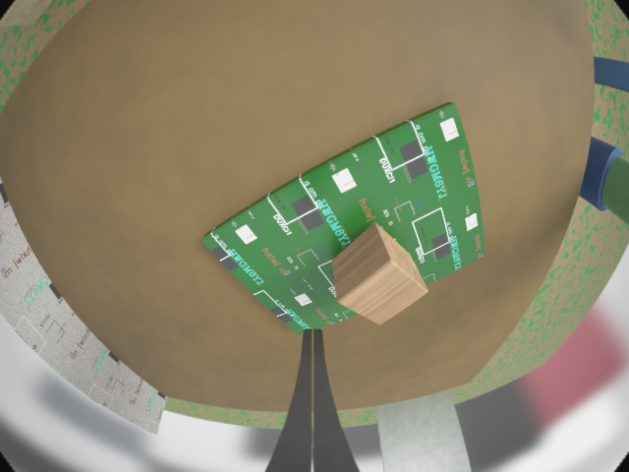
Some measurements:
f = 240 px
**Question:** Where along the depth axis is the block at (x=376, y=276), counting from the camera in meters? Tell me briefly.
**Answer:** About 0.130m from the camera.

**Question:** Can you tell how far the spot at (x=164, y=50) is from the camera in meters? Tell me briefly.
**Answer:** Its depth is about 0.099m.

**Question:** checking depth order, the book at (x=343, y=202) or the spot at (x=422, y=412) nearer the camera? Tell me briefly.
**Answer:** Going with the book at (x=343, y=202).

